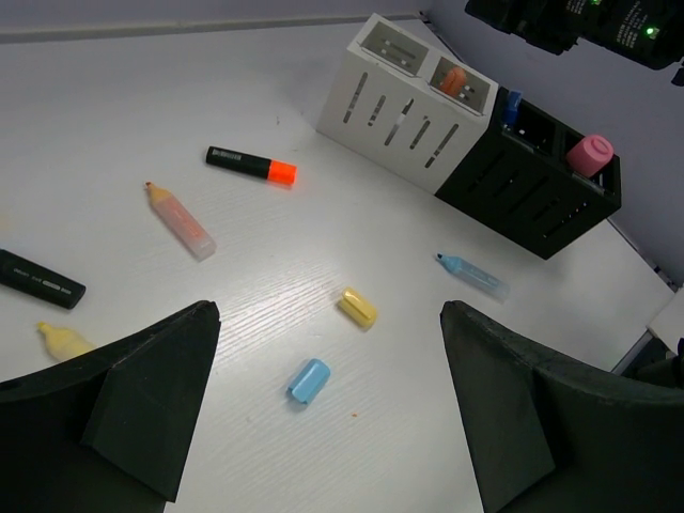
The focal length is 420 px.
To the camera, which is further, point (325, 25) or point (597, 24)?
point (325, 25)

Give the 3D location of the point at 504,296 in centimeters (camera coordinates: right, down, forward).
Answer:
(20.4, 4.3, 53.3)

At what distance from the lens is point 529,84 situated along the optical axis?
31.06 inches

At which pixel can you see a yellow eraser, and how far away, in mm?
(358, 307), 437 mm

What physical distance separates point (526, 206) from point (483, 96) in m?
0.152

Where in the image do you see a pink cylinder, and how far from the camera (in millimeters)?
(590, 154), 501 millimeters

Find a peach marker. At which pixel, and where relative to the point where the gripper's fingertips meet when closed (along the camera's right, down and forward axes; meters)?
(180, 220), offset (-0.163, -0.059, 0.276)

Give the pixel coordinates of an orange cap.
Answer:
(282, 173)

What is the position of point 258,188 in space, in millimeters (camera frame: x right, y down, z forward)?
(-102, -87, 490)

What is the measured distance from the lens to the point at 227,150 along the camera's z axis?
0.484 meters

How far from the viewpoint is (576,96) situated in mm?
731

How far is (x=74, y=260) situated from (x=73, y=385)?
0.364 m

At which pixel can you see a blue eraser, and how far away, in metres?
(308,381), 0.383 metres

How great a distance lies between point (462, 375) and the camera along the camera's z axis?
0.414 ft

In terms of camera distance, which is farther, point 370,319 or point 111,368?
point 370,319

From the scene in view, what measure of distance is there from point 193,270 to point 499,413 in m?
0.368

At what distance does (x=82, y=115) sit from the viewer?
0.459 meters

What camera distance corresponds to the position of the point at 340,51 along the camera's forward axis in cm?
69.0

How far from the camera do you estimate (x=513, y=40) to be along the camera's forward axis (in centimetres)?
78.4

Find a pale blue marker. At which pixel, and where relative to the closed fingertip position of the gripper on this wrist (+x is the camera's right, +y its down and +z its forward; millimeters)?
(472, 275), offset (165, -1, 371)

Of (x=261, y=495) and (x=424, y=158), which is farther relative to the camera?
(x=424, y=158)

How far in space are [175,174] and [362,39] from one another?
268 millimetres

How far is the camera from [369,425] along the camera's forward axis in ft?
1.290
